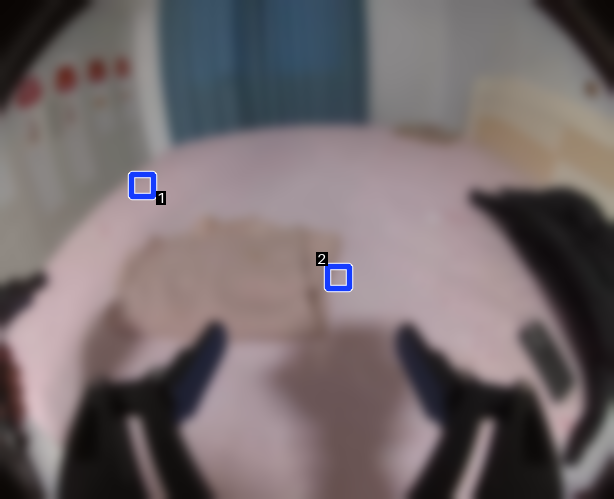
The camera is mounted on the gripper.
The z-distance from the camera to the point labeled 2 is 14.7 inches.
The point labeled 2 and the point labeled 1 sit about 36.5 inches from each other.
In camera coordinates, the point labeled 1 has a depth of 30.8 inches.
